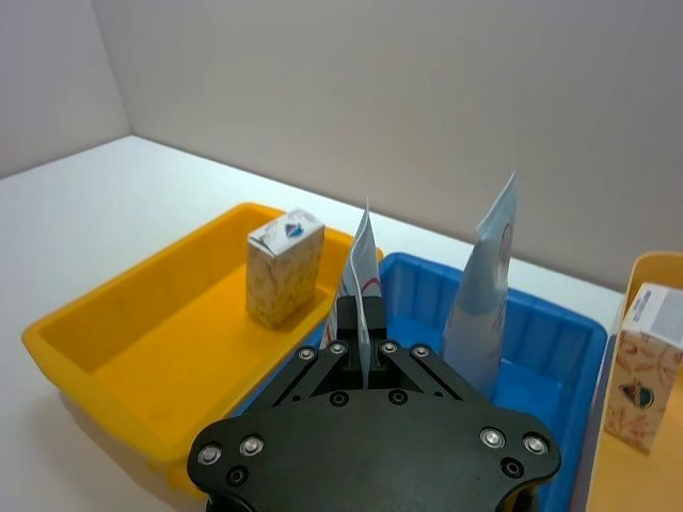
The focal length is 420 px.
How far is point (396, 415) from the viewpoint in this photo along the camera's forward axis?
110 millimetres

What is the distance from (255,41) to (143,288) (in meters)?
0.329

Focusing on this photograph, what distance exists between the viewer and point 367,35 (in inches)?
16.54

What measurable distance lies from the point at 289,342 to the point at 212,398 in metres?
0.095

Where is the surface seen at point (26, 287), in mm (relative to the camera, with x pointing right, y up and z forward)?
(-332, -35, 434)

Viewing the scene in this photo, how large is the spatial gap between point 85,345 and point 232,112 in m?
0.383

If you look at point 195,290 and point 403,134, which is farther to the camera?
point 403,134

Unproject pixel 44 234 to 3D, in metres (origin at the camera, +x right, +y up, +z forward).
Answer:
(-0.370, 0.024, 0.514)

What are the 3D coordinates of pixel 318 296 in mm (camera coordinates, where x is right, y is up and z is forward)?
(-23, -40, 400)

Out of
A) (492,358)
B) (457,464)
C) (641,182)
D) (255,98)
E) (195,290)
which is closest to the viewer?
(457,464)

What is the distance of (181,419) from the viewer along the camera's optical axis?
31.0cm

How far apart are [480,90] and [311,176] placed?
260 millimetres

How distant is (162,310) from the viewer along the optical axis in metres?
0.380

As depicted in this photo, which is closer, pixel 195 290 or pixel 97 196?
pixel 195 290

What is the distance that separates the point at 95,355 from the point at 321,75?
1.199ft

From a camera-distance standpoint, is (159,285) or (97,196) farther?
(97,196)

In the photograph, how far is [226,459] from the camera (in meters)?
0.101

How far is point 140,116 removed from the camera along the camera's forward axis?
0.731 m

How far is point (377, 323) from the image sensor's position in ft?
0.526

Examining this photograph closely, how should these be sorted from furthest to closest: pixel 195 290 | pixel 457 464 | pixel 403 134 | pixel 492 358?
pixel 403 134 → pixel 195 290 → pixel 492 358 → pixel 457 464

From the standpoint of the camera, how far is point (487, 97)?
383mm

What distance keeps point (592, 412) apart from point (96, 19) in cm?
83.4

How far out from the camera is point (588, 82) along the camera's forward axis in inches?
12.96
